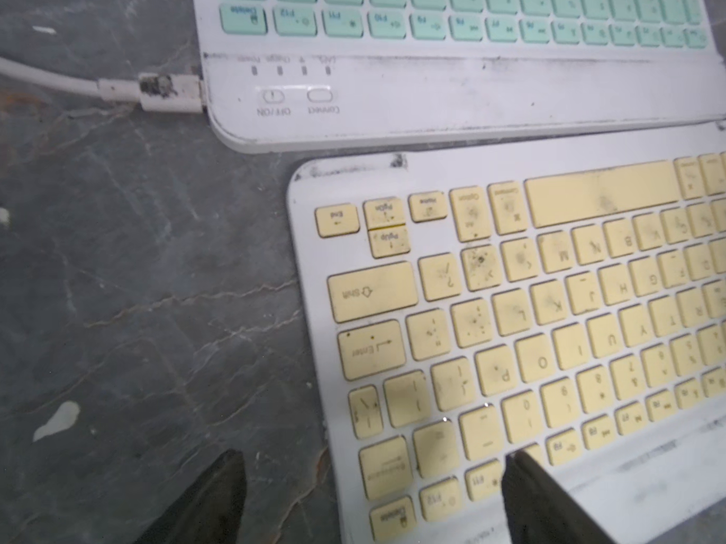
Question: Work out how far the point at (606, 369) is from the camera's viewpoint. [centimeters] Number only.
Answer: 13.6

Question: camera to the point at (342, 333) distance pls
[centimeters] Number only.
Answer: 11.3

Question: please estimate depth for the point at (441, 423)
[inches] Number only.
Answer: 4.6

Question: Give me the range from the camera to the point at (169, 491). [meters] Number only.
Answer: 0.102

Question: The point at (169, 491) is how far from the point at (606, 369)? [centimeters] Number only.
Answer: 15.5

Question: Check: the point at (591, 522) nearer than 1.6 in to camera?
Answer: no

